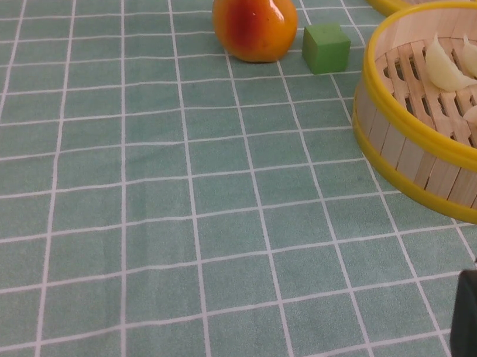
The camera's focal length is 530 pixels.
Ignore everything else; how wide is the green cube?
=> Approx. 4.8 centimeters.
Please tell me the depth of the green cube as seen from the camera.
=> Approx. 49.1 centimeters.
